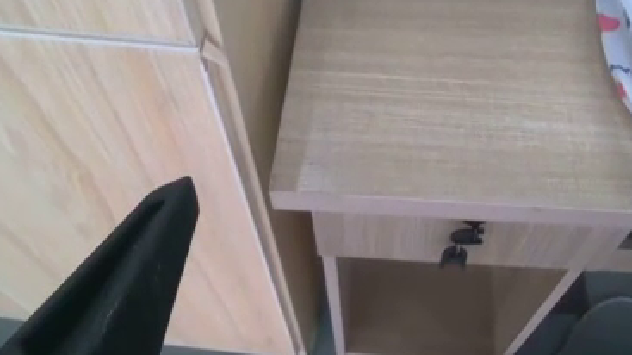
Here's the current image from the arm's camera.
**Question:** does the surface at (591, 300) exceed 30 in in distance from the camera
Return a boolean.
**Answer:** True

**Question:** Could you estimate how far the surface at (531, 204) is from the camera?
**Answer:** Around 17.5 in.

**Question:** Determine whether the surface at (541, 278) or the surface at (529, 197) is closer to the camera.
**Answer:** The surface at (529, 197).

